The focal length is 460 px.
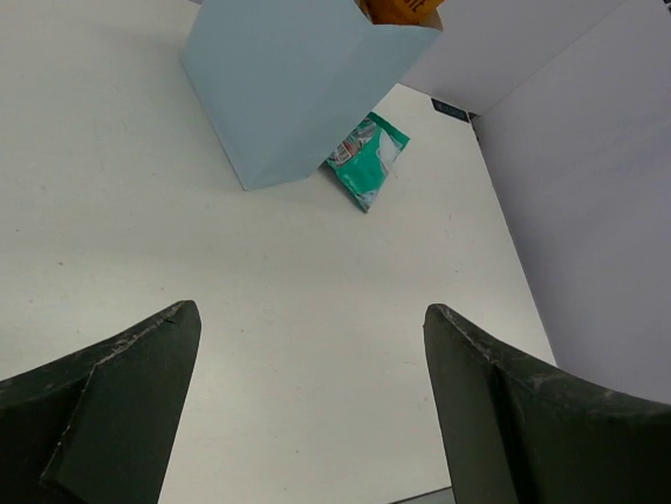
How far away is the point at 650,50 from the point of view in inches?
30.87

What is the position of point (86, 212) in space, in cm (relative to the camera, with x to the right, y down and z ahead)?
(-25.2, -4.0, 45.8)

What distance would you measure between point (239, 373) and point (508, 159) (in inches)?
30.00

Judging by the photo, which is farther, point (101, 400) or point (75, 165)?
point (75, 165)

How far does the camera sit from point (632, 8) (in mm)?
813

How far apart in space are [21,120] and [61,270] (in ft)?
0.552

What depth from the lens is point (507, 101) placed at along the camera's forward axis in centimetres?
99.9

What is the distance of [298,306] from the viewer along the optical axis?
55.3 cm

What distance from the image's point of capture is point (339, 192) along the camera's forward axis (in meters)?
0.677

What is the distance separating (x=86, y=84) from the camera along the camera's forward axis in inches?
20.39

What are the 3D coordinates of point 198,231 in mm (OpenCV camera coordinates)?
(-156, -23, 520)

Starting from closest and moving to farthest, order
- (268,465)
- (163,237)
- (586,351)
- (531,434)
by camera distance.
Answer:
1. (531,434)
2. (268,465)
3. (163,237)
4. (586,351)

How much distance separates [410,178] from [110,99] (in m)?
0.471

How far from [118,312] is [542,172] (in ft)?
2.677

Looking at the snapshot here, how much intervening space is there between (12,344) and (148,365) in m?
0.355

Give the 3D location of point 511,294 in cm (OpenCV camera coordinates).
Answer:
(30.9, 7.5, 81.3)

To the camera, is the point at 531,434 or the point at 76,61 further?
the point at 76,61

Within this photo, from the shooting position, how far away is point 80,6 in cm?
56.0

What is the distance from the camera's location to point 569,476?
0.061m

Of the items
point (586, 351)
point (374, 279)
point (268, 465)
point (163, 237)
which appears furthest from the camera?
point (586, 351)

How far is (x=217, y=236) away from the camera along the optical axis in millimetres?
532

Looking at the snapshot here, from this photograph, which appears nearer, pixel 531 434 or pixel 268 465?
pixel 531 434

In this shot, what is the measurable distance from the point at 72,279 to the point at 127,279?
1.93 inches
